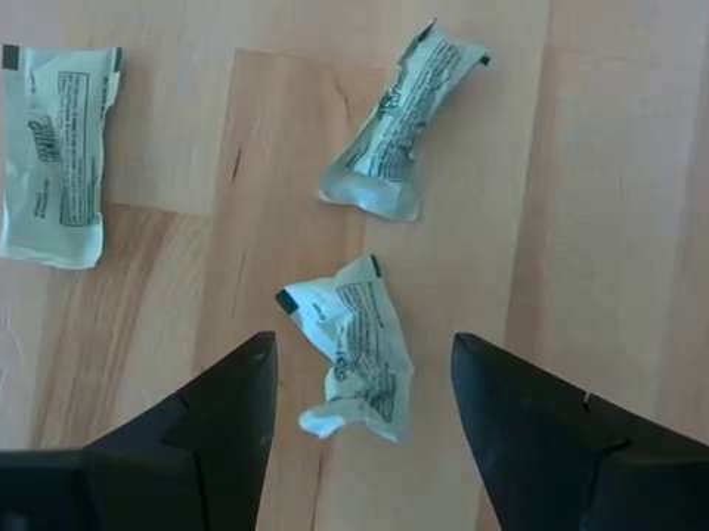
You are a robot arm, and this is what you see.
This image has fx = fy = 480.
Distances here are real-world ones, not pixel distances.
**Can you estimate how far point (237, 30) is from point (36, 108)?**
Approximately 61 millimetres.

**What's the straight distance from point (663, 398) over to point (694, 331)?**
~22 millimetres

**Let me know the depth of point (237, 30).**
Looks like 134 millimetres.

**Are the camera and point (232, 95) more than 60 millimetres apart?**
yep

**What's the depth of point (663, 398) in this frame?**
Looks like 146 millimetres.

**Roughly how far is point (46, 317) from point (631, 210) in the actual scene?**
Estimated: 173 millimetres.

